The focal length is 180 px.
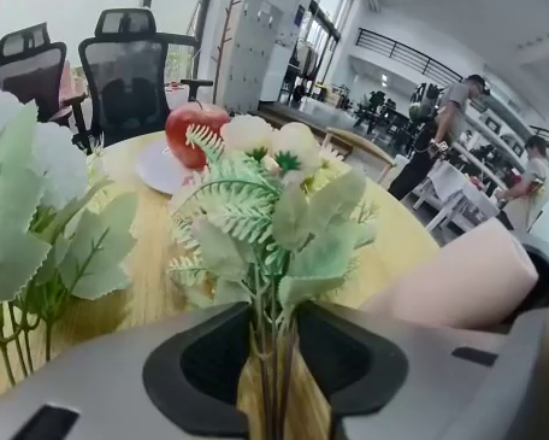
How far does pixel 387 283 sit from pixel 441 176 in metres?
2.38

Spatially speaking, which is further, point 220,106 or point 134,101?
point 220,106

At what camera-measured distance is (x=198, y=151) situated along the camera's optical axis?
0.18 metres

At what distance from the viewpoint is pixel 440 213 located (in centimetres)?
143.4

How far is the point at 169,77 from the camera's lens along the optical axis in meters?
2.01

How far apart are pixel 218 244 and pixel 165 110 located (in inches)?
50.37

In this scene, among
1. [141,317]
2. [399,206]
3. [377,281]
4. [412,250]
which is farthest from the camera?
[399,206]

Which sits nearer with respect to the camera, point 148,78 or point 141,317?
point 141,317

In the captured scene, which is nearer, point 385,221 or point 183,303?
point 183,303

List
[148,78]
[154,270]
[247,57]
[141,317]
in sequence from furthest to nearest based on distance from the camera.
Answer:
[247,57] > [148,78] > [154,270] > [141,317]

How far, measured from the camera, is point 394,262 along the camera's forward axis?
0.21m

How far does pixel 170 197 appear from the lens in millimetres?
177

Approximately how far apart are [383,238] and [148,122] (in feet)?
4.34

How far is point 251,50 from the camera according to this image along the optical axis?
2.02m

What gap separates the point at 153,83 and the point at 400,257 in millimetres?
1382

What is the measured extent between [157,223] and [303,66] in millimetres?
5027

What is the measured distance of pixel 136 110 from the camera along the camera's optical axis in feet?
2.71

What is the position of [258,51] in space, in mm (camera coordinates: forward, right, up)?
(2140, -246, 2561)

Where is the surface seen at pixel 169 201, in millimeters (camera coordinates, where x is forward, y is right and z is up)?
(173, -109, 18)

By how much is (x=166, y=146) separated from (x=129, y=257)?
0.17m

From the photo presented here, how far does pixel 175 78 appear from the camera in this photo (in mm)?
2099

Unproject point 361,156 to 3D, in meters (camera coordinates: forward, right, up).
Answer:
(2.859, 1.509, 1.101)

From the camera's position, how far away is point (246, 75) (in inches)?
90.25
